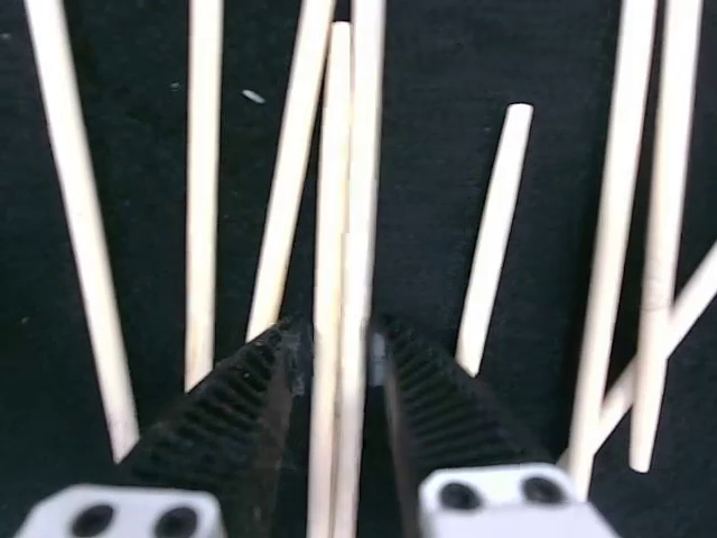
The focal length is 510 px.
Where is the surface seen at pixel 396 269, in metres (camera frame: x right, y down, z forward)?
(0.010, 0.002, 0.119)

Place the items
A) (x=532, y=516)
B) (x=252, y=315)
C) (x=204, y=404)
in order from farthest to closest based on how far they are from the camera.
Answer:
(x=252, y=315) > (x=204, y=404) > (x=532, y=516)

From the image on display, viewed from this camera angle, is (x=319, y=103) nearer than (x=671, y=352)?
Yes

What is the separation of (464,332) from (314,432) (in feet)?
0.149

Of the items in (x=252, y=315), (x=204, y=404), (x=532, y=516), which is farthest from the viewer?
(x=252, y=315)

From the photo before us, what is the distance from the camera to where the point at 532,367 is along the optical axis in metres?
0.129

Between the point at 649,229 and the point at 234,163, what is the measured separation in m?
0.095

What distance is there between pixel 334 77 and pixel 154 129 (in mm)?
39

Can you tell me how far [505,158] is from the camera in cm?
11.2

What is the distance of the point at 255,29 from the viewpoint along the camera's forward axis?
0.102 m

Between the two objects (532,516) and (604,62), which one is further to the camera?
(604,62)

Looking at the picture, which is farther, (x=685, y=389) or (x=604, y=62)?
(x=685, y=389)

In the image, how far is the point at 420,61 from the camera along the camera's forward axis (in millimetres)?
105

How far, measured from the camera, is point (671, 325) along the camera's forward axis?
124 mm

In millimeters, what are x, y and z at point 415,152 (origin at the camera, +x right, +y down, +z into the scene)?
(14, -24, 111)

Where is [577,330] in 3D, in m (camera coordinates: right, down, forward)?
(0.056, 0.017, 0.126)

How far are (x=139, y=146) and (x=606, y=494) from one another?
0.150 metres

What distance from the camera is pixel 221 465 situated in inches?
3.28

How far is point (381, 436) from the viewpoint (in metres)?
0.131

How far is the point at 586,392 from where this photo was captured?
0.417ft

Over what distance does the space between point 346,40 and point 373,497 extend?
112 mm

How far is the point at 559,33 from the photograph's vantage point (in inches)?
4.16

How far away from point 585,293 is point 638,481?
0.061m
